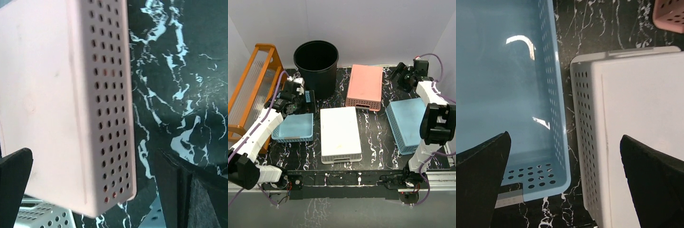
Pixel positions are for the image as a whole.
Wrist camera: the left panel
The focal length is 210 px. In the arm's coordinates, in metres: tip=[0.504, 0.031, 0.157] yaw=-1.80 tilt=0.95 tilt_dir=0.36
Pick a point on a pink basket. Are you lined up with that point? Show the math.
Pink basket: pixel (55, 100)
Spot straight below the gripper: (162, 130)
Gap right in the picture ≈ -0.094 m
Gap up in the picture ≈ 0.037 m
Picture right, in the arm's axes = (cos(yaw), sin(yaw)) = (cos(-1.80), sin(-1.80)) = (-0.227, -0.974)
Picture up, in the arm's axes = (-sin(yaw), cos(yaw)) = (0.974, -0.227)
Move = gap right * picture right + gap up * picture up = -0.094 * (-0.227, -0.974) + 0.037 * (0.974, -0.227) = (0.057, 0.083) m
Goal = tip + move = (0.504, 0.031) + (0.057, 0.083) = (0.561, 0.114) m
Distance to move = sqrt(0.057^2 + 0.083^2) = 0.101 m
Lined up (within 0.02 m)? 0.101 >= 0.02, so no
